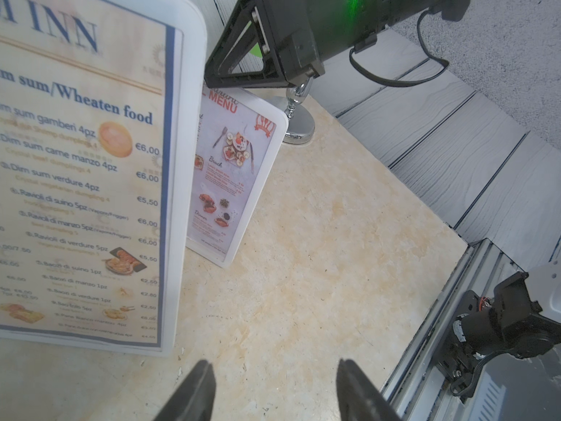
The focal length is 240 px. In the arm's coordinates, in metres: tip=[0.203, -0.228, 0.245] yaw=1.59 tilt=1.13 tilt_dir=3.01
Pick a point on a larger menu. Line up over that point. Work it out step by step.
Larger menu: at (45, 169)
Going straight down, the gripper lands at: (207, 403)
Gap right in the image ≈ -0.134 m
Gap up in the image ≈ 0.102 m
Image right, in the arm's axes = (cos(yaw), sin(yaw)) = (cos(1.59), sin(1.59)) = (-0.019, 1.000)
Image up, in the arm's axes = (-sin(yaw), cos(yaw)) = (-1.000, -0.019)
Move = gap right × image right + gap up × image up = -0.134 × (-0.019, 1.000) + 0.102 × (-1.000, -0.019) = (-0.099, -0.136) m
Target = tip + move = (0.203, -0.228) + (-0.099, -0.136) = (0.104, -0.364) m
Distance to move = √((-0.099)² + (-0.136)²) = 0.168 m
Lined up before moving (within 0.02 m)? 0.168 ≥ 0.02, so no
